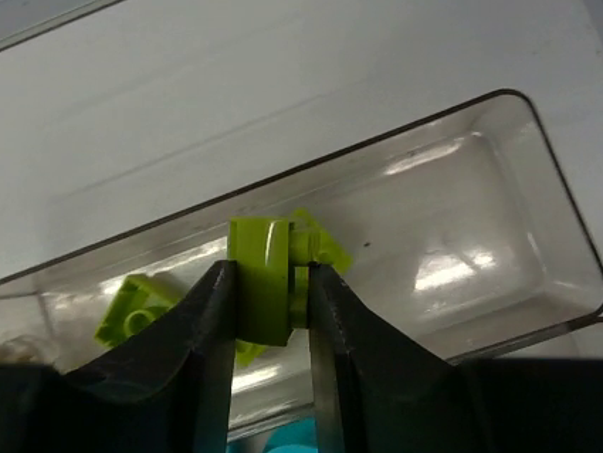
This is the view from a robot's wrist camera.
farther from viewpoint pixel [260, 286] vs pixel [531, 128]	pixel [531, 128]
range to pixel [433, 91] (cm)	25
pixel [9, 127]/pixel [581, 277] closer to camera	pixel [581, 277]
